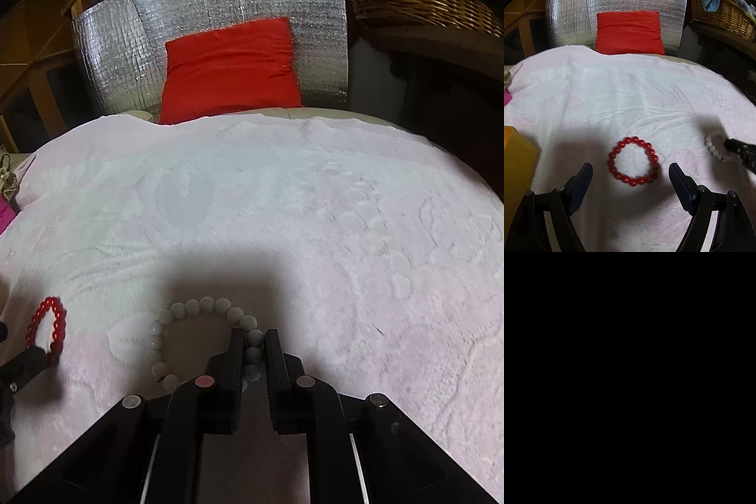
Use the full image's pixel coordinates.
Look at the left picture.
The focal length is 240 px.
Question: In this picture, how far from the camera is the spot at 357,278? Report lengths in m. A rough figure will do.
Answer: 0.14 metres.

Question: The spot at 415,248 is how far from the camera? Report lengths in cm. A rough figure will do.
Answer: 15 centimetres.

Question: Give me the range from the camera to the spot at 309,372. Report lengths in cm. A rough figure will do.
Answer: 11 centimetres.

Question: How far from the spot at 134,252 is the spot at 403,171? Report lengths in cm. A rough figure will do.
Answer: 29 centimetres.

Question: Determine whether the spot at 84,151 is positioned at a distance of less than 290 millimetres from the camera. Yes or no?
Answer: No.

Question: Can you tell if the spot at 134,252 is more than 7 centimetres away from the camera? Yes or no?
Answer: Yes.

